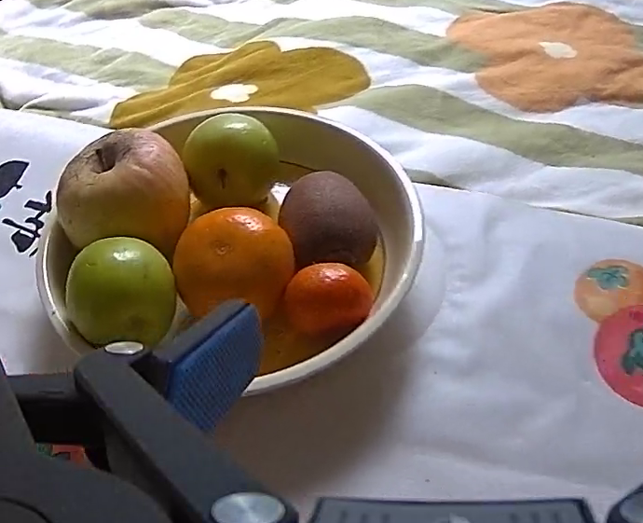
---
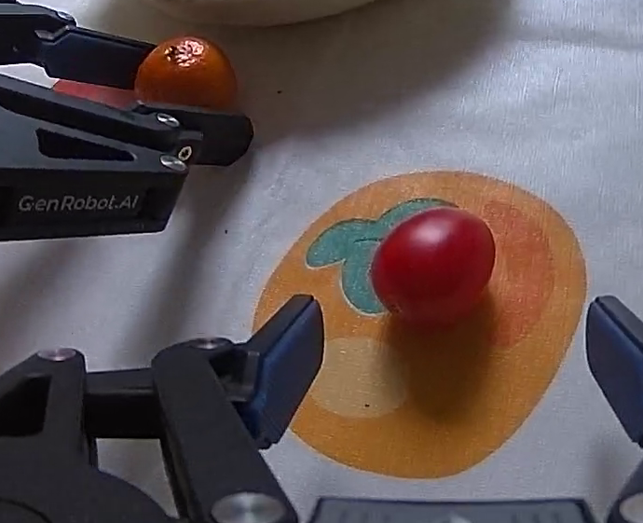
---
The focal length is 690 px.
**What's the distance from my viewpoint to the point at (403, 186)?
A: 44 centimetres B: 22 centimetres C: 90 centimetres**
B

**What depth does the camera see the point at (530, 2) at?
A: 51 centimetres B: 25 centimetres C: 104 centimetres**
B

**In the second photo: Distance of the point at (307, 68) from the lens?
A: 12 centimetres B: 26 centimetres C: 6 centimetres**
B

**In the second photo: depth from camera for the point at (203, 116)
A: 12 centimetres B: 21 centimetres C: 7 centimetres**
B

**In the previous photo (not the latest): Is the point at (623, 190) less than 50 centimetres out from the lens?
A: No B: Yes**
A

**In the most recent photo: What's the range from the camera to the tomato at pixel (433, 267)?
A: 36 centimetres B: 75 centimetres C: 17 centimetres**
C

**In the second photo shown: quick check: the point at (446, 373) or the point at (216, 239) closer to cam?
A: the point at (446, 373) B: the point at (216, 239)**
A

